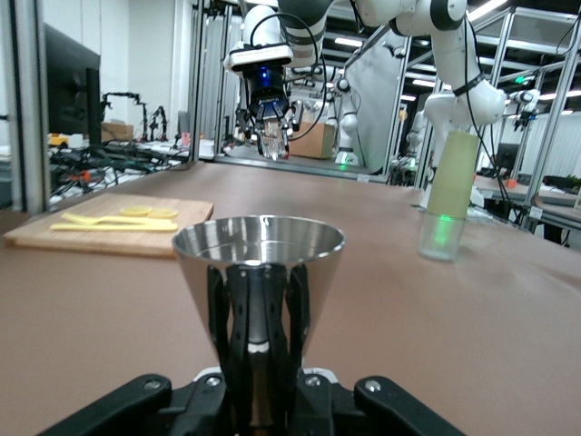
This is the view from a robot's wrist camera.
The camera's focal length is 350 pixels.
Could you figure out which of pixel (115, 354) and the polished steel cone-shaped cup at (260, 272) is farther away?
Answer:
I think pixel (115, 354).
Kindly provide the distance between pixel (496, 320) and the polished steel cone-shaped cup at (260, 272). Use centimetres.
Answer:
It comes to 45.7 centimetres.
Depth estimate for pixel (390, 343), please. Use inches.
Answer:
13.9 inches or so.
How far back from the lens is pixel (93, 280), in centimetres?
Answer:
The camera is 40.8 centimetres from pixel (93, 280).
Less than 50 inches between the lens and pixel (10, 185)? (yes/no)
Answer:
yes
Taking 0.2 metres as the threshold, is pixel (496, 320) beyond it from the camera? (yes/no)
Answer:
yes
